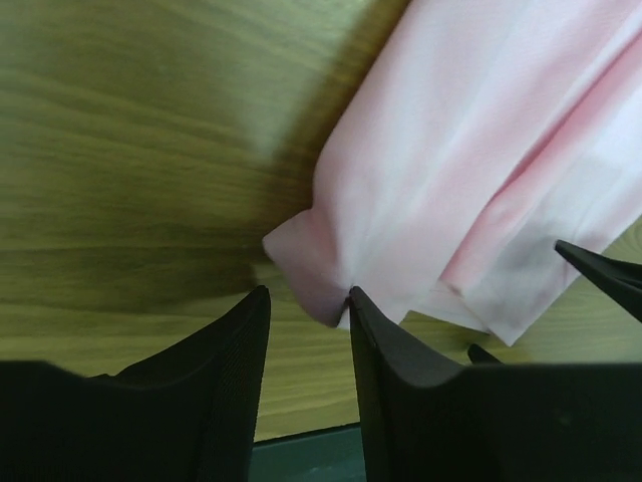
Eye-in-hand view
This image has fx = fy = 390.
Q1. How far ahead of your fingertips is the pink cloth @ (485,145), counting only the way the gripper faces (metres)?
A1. 0.048m

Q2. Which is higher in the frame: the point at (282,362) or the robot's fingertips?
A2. The robot's fingertips

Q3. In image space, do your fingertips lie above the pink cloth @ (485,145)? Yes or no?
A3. No

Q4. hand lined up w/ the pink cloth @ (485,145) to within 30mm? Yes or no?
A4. No

